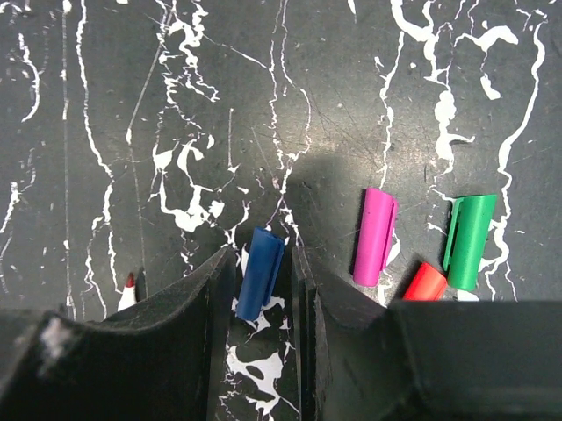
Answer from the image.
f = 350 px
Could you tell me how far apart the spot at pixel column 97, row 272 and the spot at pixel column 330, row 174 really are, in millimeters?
123 millimeters
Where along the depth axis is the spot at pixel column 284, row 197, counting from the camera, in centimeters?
15.7 centimeters
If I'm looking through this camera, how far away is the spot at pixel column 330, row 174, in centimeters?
15.4 centimeters
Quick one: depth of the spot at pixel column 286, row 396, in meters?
0.168 meters
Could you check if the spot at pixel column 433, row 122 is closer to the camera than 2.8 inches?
No
